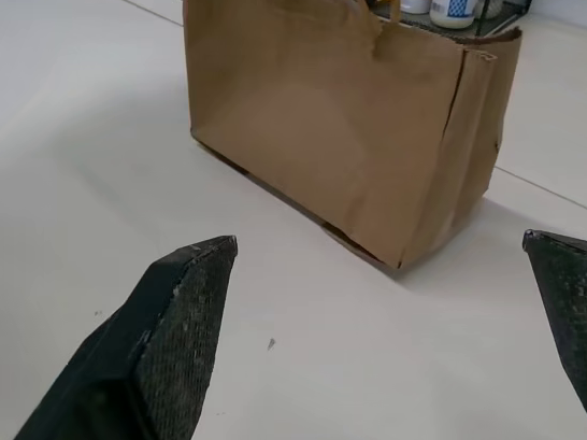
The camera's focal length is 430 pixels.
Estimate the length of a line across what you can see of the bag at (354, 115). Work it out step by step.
Actual size ≈ 22.6 cm
Edges: (187, 62), (495, 161)
Apparent size = sqrt((495 - 187)^2 + (161 - 62)^2) = 324 px
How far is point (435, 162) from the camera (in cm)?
22.0
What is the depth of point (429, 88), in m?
0.209
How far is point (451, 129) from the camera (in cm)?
21.2
